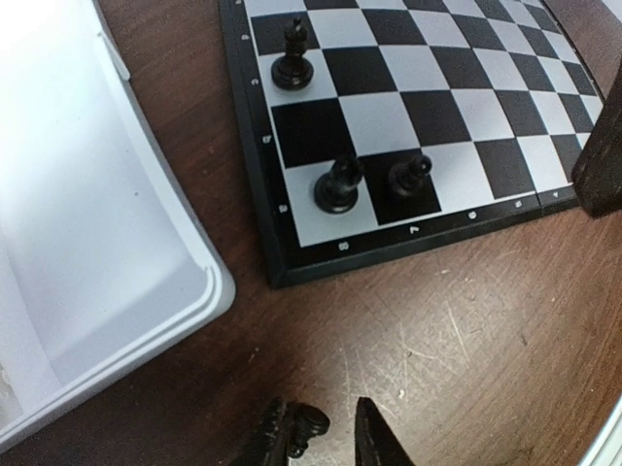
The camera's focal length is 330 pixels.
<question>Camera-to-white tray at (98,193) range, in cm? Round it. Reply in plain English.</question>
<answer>I'd estimate 13 centimeters.</answer>
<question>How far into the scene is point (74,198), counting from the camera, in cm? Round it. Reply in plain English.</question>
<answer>Looks like 13 centimeters.</answer>
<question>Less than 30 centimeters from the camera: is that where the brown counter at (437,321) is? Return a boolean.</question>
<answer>True</answer>
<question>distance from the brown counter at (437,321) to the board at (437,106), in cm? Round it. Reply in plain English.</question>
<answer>About 11 centimeters apart.</answer>
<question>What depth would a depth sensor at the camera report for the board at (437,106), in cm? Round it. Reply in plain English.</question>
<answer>Its depth is about 15 centimeters.</answer>
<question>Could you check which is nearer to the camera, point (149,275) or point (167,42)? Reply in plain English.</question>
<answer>Point (149,275), by the look of it.</answer>
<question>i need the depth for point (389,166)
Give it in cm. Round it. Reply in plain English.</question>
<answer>The depth is 14 centimeters.</answer>
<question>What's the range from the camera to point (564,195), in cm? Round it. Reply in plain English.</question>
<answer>Somewhere near 15 centimeters.</answer>
